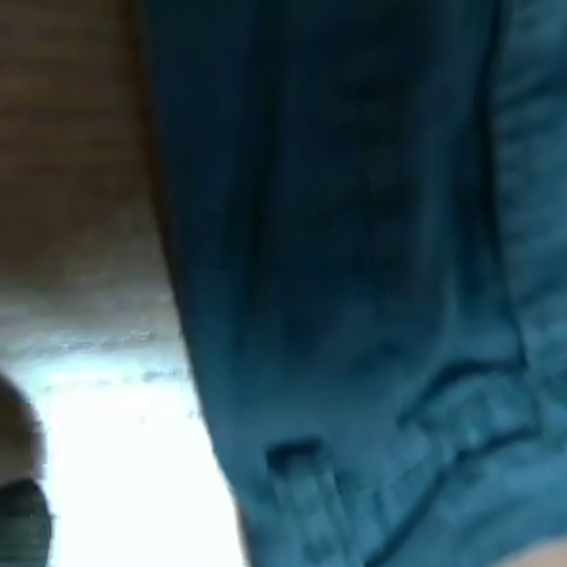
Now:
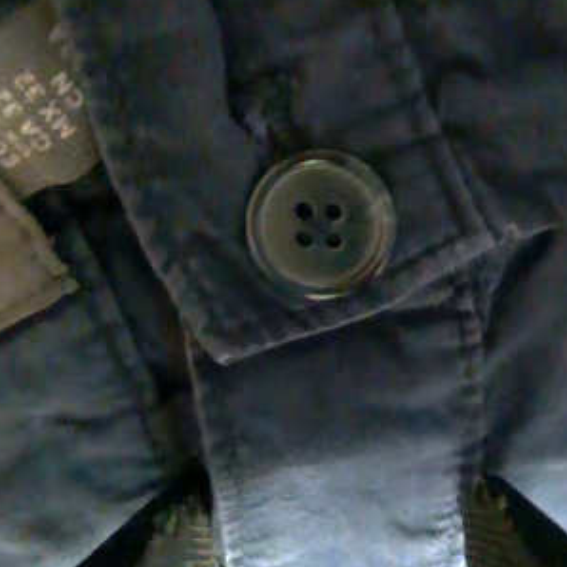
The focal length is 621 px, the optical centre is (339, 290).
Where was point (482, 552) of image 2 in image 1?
on the gripper
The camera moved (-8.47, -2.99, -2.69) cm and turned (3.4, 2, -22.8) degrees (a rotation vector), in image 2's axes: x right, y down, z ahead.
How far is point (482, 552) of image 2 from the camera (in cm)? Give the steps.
Match in image 1: it moves with the camera, so can't triangulate
Estimated depth ≈ 8.6 cm
